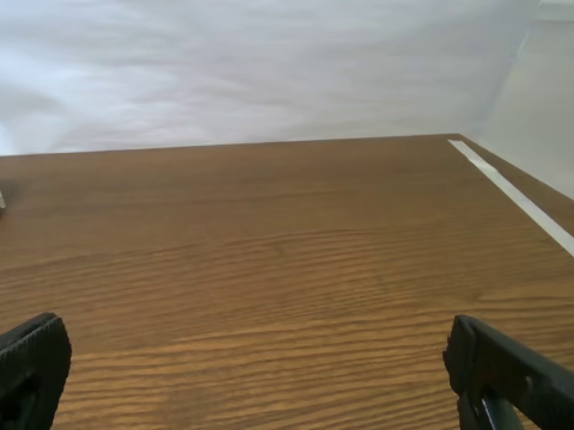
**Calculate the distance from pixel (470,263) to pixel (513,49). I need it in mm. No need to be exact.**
roughly 460 mm

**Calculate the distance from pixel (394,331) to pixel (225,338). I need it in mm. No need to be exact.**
roughly 138 mm

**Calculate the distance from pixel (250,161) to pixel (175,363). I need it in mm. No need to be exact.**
roughly 353 mm

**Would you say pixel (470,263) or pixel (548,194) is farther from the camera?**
pixel (548,194)

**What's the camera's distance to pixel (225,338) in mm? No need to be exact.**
roughly 302 mm

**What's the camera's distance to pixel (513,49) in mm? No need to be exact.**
roughly 678 mm

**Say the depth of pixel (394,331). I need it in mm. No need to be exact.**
roughly 325 mm

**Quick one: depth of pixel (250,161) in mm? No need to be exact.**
roughly 577 mm

